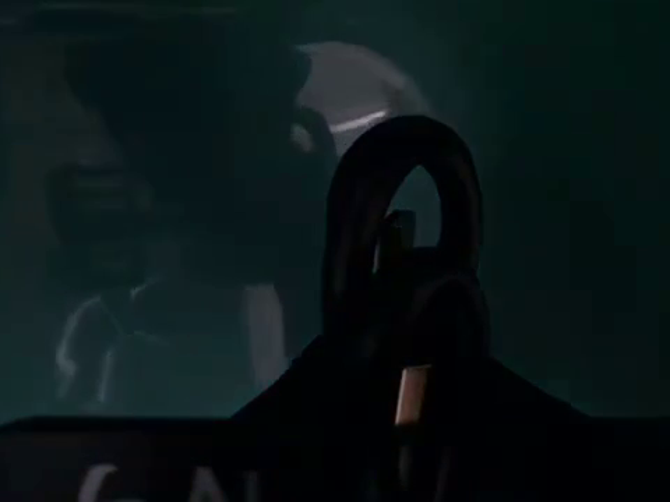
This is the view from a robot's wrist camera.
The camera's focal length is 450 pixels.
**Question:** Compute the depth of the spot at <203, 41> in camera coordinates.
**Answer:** 10.3 centimeters.

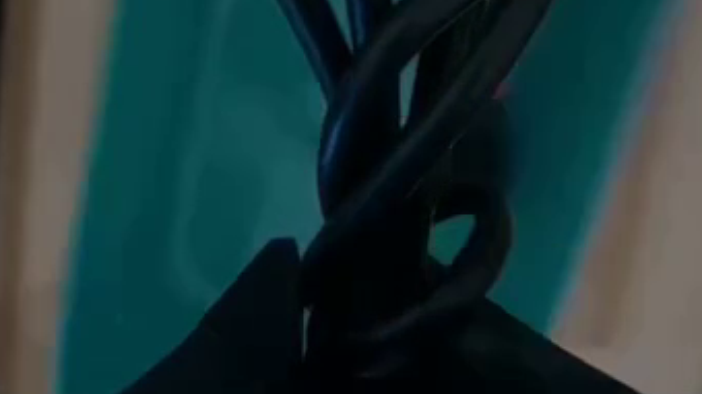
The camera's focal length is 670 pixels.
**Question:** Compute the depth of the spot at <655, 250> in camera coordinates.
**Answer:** 36.8 centimeters.

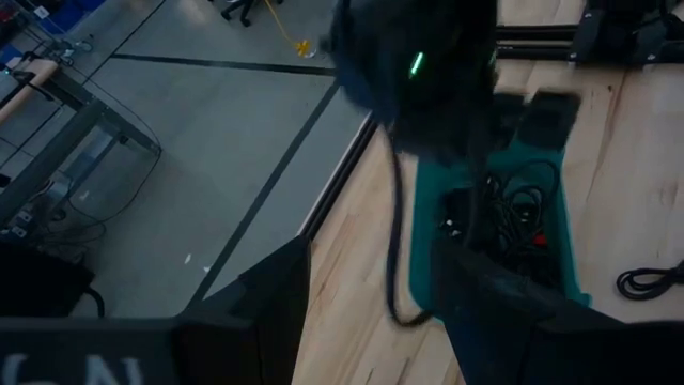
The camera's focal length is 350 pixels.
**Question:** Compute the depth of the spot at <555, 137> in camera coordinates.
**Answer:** 25.9 centimeters.

